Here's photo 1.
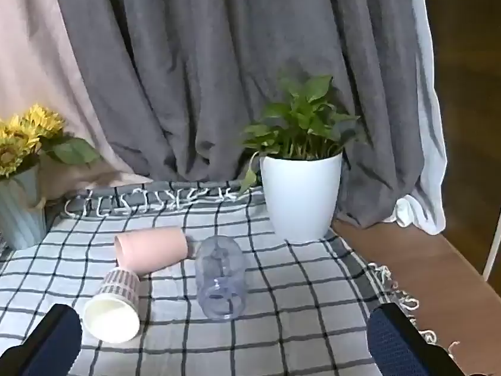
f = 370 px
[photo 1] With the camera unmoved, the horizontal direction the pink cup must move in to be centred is right.
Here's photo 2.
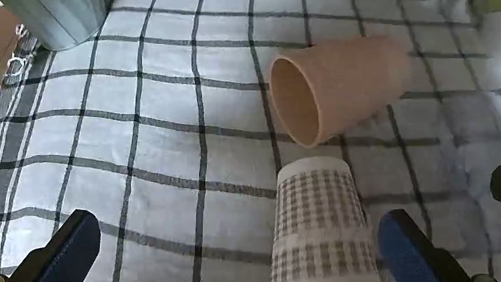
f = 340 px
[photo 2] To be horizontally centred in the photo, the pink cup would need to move left.
